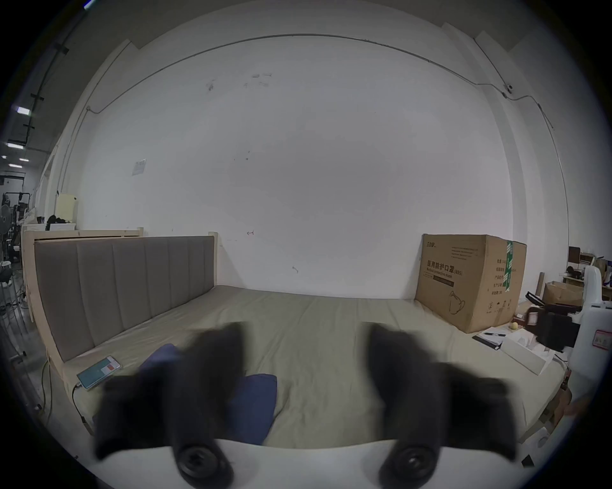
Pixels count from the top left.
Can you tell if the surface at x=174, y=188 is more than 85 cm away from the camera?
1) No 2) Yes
2)
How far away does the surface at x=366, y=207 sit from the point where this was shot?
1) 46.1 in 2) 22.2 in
1)
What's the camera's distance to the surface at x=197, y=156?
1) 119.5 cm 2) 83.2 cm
1)
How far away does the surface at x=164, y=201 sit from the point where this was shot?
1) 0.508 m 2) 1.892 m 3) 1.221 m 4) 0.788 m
3)
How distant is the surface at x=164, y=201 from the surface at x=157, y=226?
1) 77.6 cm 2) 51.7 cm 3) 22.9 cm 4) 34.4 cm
3)
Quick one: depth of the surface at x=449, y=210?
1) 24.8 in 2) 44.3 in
2)
